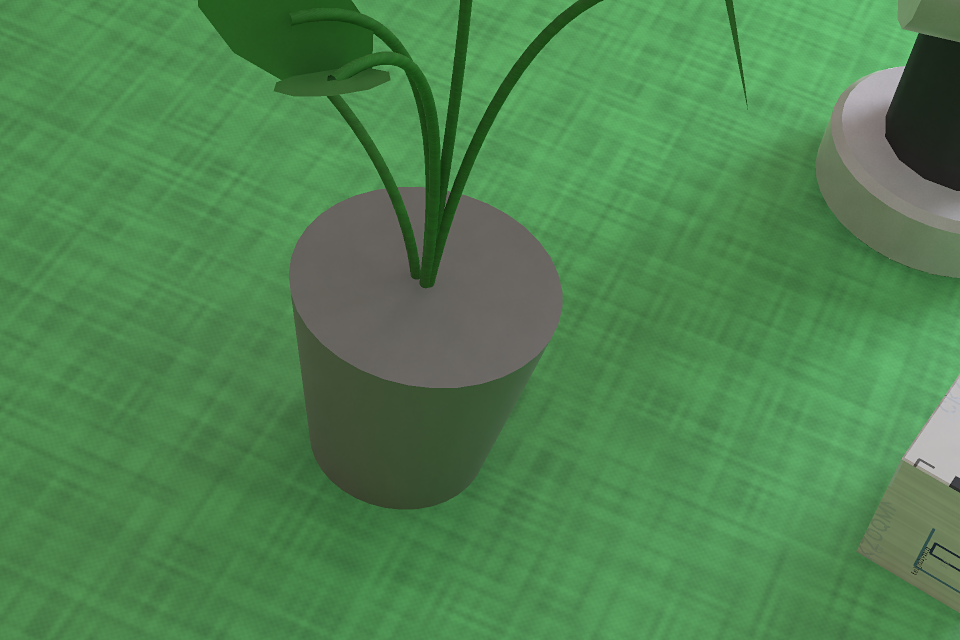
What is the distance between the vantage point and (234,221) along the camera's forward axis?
86.7 centimetres

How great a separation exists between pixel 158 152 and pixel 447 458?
23.3 cm

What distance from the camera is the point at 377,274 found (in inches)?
28.77

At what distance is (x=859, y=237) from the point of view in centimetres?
91.2

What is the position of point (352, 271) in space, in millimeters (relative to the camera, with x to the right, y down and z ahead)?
(-47, -18, 730)

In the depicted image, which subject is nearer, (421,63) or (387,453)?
(387,453)

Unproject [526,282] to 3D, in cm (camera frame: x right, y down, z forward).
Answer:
(1.7, -1.4, 73.9)

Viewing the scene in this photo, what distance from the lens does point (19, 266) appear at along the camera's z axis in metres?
0.831

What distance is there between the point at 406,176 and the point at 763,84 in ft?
0.657

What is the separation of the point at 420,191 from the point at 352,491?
0.120m

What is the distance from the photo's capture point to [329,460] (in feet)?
2.516

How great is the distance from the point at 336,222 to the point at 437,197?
0.068m

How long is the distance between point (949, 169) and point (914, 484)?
19.6 centimetres

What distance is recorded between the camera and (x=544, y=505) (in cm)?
78.6

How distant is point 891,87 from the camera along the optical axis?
0.942m

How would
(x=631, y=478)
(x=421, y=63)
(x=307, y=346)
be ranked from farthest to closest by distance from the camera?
(x=421, y=63)
(x=631, y=478)
(x=307, y=346)

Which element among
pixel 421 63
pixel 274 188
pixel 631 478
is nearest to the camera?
pixel 631 478

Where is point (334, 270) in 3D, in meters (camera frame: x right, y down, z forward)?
(-0.054, -0.018, 0.729)

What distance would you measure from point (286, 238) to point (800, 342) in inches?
9.04

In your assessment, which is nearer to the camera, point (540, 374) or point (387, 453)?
point (387, 453)

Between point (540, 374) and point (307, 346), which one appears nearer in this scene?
point (307, 346)

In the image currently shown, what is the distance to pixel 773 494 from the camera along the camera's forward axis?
0.807 meters

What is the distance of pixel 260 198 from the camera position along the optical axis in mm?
879
